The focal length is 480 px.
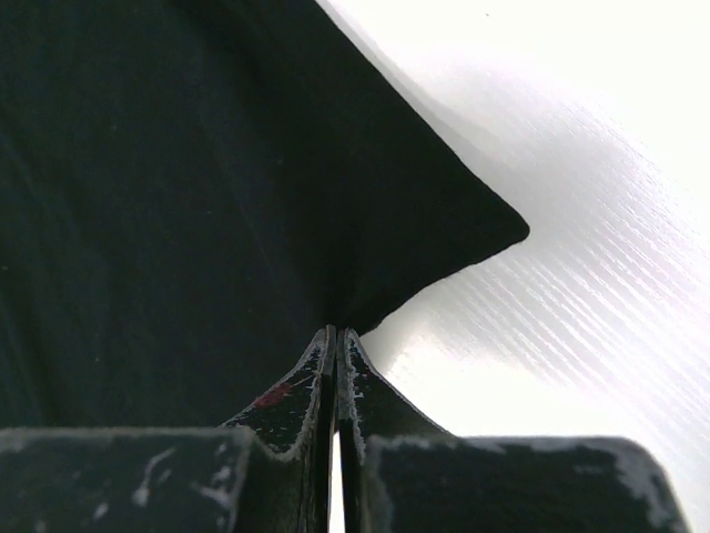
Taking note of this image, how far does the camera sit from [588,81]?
0.15 metres

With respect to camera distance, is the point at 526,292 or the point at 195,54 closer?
the point at 526,292

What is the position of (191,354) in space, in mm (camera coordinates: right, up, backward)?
(-87, -47, -253)

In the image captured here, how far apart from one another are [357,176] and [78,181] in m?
0.17

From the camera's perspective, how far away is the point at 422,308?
18.8 cm

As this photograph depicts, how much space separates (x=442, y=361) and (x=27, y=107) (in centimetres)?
26.8

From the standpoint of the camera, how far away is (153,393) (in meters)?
0.28

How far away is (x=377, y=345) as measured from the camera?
0.20 metres

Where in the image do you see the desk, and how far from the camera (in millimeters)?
(656, 277), 150 millimeters

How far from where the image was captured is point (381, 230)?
0.18 meters

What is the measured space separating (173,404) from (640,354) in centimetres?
23.3

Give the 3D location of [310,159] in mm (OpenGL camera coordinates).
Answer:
(-18, 42, -190)

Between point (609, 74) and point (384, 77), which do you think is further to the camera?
point (384, 77)

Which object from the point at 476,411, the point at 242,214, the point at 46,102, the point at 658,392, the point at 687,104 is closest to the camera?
the point at 687,104

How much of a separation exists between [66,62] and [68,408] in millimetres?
216

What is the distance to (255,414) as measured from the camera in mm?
81

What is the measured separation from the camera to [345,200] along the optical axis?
0.19 metres

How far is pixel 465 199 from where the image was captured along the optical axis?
0.17 meters
